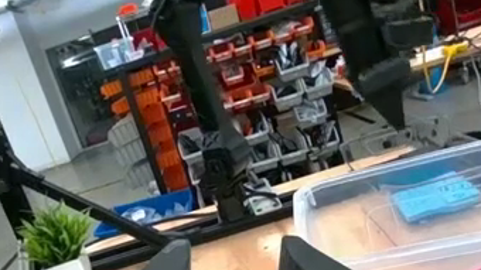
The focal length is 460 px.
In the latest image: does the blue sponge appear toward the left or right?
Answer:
Right.
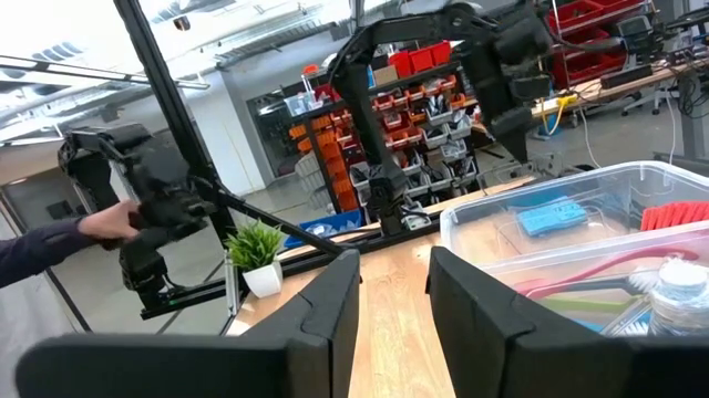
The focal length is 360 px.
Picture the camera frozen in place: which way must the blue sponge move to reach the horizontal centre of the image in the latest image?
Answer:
Left.
